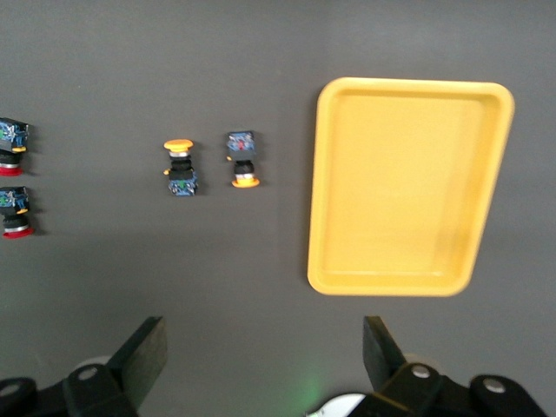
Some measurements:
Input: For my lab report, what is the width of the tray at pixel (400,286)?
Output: 270 mm
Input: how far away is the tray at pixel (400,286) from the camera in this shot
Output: 559 mm
